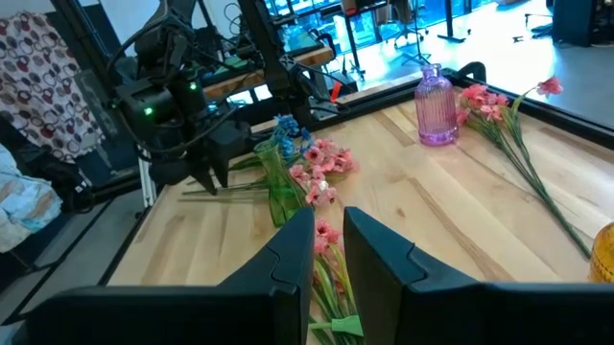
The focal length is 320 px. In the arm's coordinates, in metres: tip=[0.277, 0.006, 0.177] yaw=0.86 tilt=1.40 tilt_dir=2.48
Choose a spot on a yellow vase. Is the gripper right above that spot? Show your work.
Yellow vase: at (598, 262)
Where the gripper would land: below the picture
Error right in the picture ≈ 0.150 m
Error up in the picture ≈ 0.065 m
Picture right, in the arm's axes = (cos(yaw), sin(yaw)) = (cos(0.86), sin(0.86)) = (0.652, 0.758)
Picture up, in the arm's axes = (-sin(yaw), cos(yaw)) = (-0.758, 0.652)
Move = error right · picture right + error up · picture up = 0.150 · (0.652, 0.758) + 0.065 · (-0.758, 0.652) = (0.049, 0.156) m
Goal = tip + move = (0.277, 0.006) + (0.049, 0.156) = (0.326, 0.162) m
Length of the move = √(0.049² + 0.156²) = 0.164 m
Lined up (within 0.02 m)? 0.164 ≥ 0.02, so no
